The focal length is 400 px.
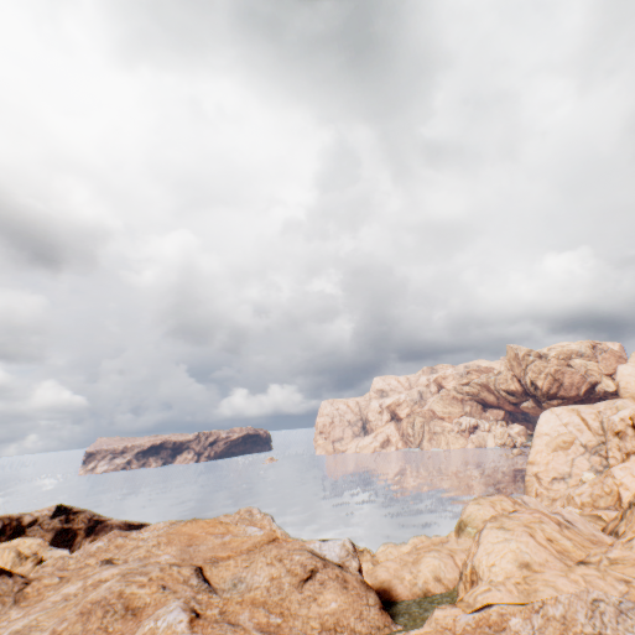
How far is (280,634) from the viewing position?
25.7 m

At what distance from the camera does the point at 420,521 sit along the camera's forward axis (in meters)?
81.7

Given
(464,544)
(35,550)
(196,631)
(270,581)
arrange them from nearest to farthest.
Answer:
(196,631), (270,581), (464,544), (35,550)

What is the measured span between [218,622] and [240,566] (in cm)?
787

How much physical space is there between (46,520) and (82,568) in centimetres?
4412

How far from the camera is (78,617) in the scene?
28888mm

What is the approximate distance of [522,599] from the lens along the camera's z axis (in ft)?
73.3

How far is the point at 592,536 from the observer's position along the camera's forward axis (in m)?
33.3

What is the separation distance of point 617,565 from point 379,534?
5957 centimetres

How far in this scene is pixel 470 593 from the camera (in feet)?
78.2

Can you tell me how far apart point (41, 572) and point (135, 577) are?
24904mm

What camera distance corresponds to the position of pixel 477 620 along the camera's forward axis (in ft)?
61.8

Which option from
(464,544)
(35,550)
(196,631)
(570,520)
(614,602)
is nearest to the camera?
(614,602)

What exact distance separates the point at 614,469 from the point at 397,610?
5673 centimetres

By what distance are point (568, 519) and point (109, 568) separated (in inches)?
1641

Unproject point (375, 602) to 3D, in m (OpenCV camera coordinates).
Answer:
(4.59, 20.73, 30.55)

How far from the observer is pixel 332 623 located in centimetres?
2868

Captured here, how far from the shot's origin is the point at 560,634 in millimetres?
16327

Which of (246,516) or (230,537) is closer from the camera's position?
(230,537)

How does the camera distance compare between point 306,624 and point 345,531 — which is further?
point 345,531

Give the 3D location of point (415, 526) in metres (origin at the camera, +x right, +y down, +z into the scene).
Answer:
(19.73, 40.18, 78.89)

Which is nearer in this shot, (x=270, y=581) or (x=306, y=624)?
(x=306, y=624)

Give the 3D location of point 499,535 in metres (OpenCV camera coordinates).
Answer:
(14.46, 16.83, 31.15)
